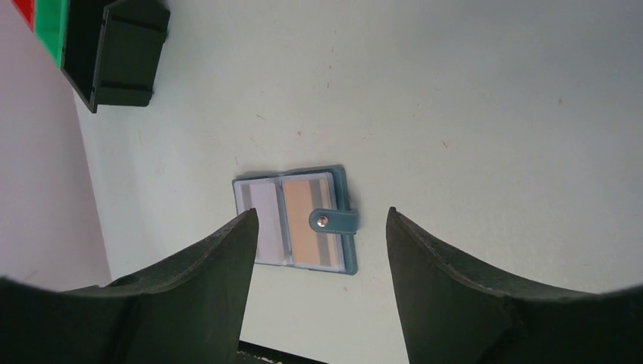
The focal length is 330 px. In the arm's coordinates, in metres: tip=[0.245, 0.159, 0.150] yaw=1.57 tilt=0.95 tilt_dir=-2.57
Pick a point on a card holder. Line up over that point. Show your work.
Card holder: at (298, 199)
Going straight down, the gripper lands at: (428, 183)
Gap right in the picture ≈ -0.127 m
Gap up in the picture ≈ -0.025 m
Picture right, in the arm's axes = (cos(yaw), sin(yaw)) = (cos(1.57), sin(1.57)) = (0.001, 1.000)
Picture up, in the arm's axes = (-sin(yaw), cos(yaw)) = (-1.000, 0.001)
Move = gap right × picture right + gap up × picture up = -0.127 × (0.001, 1.000) + (-0.025) × (-1.000, 0.001) = (0.025, -0.127) m
New position = tip + move = (0.245, 0.159) + (0.025, -0.127) = (0.270, 0.032) m
Distance to move = √(0.025² + (-0.127)²) = 0.129 m
Lined up to begin with (within 0.02 m)? 0.129 ≥ 0.02, so no
